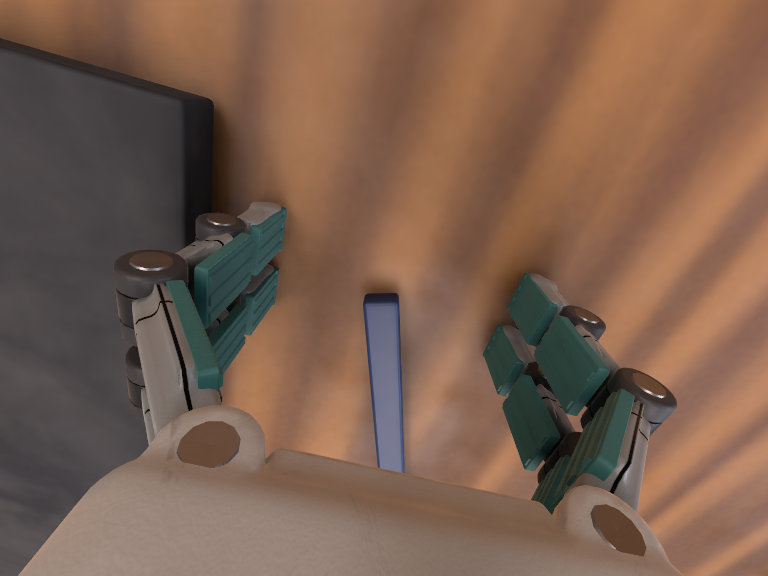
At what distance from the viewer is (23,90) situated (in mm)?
105

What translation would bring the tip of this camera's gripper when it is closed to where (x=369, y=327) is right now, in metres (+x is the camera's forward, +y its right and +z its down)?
(0.006, -0.011, 0.014)

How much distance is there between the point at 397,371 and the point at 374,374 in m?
0.011

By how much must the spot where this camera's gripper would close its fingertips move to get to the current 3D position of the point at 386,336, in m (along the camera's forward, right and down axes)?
(0.008, -0.003, 0.018)

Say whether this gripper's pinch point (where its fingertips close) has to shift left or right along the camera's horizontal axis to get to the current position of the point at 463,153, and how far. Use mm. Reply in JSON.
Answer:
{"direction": "right", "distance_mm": 25}

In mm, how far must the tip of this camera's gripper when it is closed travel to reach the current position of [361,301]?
19

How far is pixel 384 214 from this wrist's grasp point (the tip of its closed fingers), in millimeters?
35

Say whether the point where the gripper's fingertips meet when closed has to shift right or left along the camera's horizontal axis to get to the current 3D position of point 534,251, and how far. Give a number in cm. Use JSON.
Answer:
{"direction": "right", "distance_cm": 5.9}

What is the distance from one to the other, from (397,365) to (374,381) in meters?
0.015

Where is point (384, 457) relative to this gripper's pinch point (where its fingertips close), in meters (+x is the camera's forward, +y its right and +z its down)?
(0.048, -0.004, 0.093)

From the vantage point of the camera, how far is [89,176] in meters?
0.117

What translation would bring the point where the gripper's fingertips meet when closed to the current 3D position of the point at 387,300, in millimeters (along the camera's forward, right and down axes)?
(2, -3, 2)

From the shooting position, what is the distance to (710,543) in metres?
0.239

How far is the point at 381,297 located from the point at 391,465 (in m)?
0.110

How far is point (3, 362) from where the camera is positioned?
16.0 centimetres

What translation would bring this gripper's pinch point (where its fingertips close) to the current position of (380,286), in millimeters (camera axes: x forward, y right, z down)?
(8, -6, -4)

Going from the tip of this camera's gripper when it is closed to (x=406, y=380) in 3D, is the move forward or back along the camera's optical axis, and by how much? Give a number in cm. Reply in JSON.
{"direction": "forward", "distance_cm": 3.3}

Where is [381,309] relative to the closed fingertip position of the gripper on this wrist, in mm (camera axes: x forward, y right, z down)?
(2, -5, 6)

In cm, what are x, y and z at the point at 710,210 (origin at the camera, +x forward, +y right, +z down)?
(13.4, 12.7, -3.0)

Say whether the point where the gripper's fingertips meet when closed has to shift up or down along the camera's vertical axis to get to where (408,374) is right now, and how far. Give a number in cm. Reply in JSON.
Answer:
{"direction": "down", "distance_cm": 4.2}
